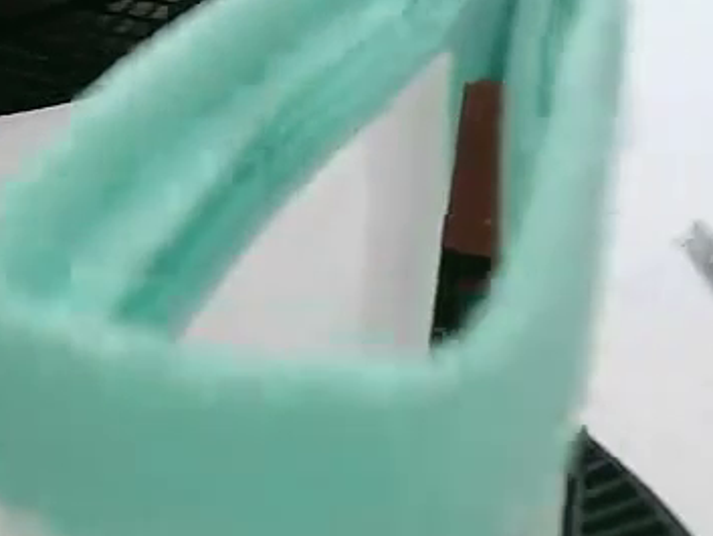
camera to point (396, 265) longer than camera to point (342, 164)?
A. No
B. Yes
A
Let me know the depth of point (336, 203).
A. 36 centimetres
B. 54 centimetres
A
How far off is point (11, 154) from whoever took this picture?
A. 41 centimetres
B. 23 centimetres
A
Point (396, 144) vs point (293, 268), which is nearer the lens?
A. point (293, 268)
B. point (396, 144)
A
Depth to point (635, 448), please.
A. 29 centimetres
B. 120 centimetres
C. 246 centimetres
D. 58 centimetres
A
